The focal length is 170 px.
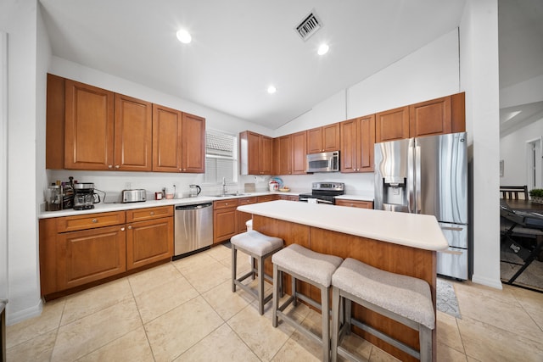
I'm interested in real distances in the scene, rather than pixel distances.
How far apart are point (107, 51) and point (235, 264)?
9.87 feet

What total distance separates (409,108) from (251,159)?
9.96ft

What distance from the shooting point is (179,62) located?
241cm

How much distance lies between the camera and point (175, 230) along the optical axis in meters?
2.53

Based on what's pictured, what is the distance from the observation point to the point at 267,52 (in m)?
2.47

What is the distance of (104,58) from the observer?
2.23 meters

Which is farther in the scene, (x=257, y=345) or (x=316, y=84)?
(x=316, y=84)

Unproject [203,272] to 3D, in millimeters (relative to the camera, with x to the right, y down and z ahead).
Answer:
(-899, 1207, 2281)

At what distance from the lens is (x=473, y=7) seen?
1.97m

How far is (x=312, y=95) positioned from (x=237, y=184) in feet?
8.54

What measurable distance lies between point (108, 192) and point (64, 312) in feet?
4.71

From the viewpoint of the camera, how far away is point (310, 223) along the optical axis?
126 cm

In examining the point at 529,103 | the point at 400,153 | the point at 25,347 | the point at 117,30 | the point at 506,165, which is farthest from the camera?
the point at 506,165

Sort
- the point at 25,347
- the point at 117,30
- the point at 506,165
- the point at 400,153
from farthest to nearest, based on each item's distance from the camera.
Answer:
the point at 506,165
the point at 400,153
the point at 117,30
the point at 25,347

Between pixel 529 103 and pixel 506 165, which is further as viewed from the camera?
pixel 506 165

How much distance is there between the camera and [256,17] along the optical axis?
2.00 metres

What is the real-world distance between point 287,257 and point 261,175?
3.39 metres

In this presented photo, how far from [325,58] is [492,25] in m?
1.81

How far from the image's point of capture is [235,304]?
1701 mm

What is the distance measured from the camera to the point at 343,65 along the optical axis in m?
2.99

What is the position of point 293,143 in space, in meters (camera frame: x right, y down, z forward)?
(0.54, -0.93, 4.31)

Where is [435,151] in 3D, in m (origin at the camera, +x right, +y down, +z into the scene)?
(2.06, -0.37, 2.17)

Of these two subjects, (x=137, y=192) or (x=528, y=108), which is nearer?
(x=137, y=192)
